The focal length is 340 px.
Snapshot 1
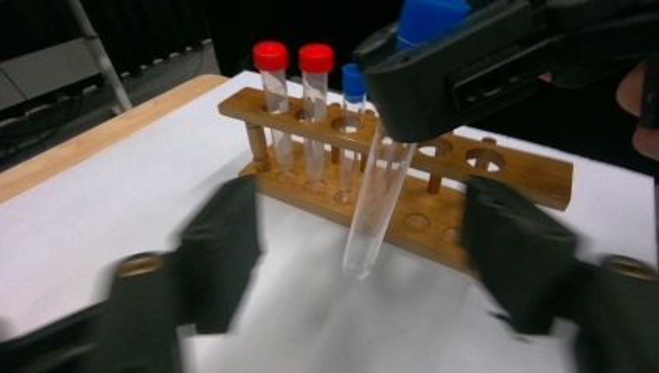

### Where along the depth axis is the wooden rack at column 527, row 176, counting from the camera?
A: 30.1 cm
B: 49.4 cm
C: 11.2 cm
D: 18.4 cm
D

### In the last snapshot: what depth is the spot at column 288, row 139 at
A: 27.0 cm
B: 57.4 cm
A

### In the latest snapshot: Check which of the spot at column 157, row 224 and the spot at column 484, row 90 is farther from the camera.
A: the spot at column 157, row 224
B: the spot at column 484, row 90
A

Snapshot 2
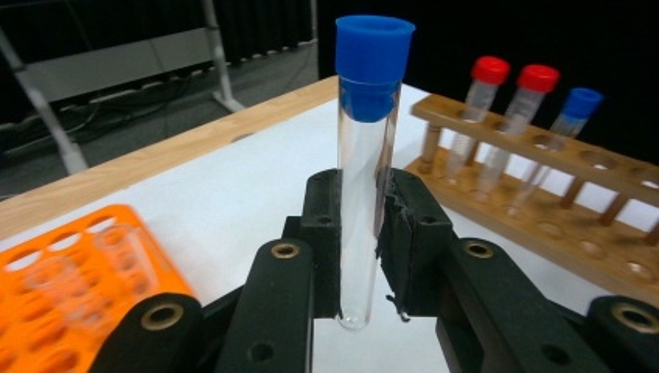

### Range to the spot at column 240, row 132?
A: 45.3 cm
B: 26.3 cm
A

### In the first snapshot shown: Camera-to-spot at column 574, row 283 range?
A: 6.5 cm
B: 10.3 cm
A

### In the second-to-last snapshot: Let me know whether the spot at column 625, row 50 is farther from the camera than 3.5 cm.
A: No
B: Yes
B

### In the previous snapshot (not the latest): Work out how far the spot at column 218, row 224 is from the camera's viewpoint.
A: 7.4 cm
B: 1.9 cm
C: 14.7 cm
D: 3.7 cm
A

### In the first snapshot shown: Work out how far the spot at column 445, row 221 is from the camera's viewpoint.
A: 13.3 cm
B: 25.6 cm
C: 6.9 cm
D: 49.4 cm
B

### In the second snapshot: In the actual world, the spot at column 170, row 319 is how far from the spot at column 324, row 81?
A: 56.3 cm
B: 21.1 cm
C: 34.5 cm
A

